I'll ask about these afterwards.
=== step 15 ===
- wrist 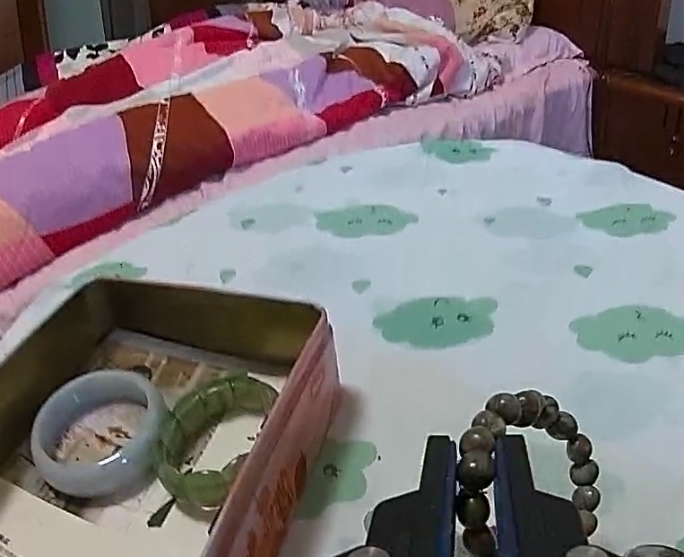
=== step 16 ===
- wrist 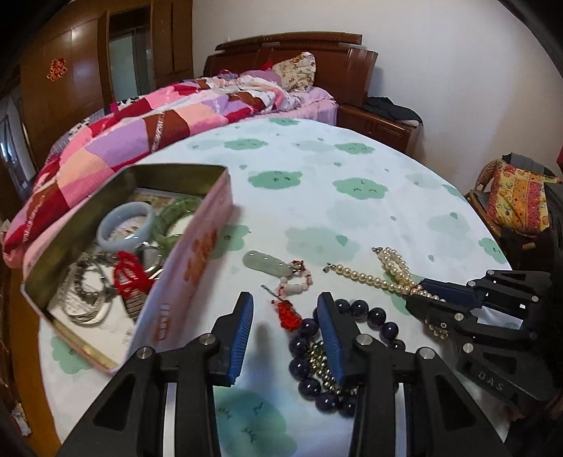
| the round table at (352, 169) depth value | 28.2 centimetres |
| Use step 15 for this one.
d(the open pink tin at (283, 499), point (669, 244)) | 28.5 centimetres |
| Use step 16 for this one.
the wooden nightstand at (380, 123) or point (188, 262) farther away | the wooden nightstand at (380, 123) |
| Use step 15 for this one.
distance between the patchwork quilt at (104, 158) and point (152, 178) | 8.7 centimetres |
